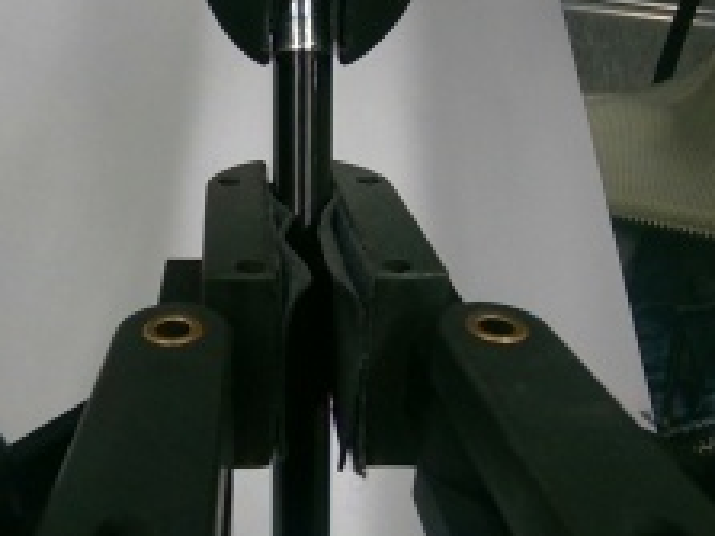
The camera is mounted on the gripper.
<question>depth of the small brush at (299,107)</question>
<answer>It's 3.4 in away.</answer>
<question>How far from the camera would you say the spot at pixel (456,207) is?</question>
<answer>Approximately 8.0 in.</answer>
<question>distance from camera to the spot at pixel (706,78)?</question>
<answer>Depth: 13.3 in.</answer>
